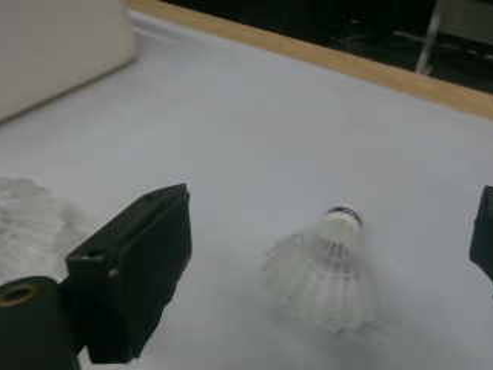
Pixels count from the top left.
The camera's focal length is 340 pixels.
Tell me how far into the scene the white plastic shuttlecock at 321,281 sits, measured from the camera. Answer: In camera coordinates, the white plastic shuttlecock at 321,281 has a depth of 21.1 cm.
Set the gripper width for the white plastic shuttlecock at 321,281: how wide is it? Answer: The estimated width of the white plastic shuttlecock at 321,281 is 6.8 cm.
